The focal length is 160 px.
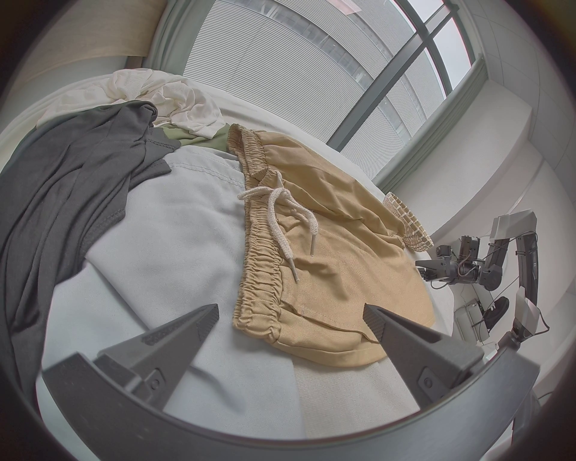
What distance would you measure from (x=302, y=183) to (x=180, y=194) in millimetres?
158

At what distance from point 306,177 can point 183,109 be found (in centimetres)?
23.4

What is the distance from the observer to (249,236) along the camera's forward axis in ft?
0.440

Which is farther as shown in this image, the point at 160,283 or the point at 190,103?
the point at 190,103

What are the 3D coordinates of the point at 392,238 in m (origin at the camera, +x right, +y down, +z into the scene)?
(0.263, 0.020, 0.346)

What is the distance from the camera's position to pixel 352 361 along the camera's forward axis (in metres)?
0.108

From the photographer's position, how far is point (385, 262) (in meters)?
0.295

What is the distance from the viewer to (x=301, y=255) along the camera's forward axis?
0.147 metres

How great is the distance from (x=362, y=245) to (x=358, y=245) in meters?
0.013

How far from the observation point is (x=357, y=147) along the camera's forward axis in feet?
4.350

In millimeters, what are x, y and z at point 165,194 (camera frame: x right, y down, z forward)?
(-90, -26, 94)

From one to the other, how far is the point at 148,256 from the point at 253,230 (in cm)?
8.5

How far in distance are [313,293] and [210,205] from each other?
119 mm

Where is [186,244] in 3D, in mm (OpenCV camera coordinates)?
(-66, 9, 90)

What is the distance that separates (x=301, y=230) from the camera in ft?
0.558

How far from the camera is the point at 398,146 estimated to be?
4.508ft

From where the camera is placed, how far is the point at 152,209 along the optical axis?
81mm

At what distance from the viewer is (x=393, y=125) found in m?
1.173

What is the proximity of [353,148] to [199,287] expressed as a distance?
1.646 meters

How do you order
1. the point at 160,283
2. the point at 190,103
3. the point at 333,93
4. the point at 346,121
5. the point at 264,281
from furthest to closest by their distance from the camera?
the point at 346,121
the point at 333,93
the point at 190,103
the point at 264,281
the point at 160,283

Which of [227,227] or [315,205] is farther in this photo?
[315,205]

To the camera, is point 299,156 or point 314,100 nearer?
point 299,156

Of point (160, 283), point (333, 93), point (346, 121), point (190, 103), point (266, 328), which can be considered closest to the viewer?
point (160, 283)
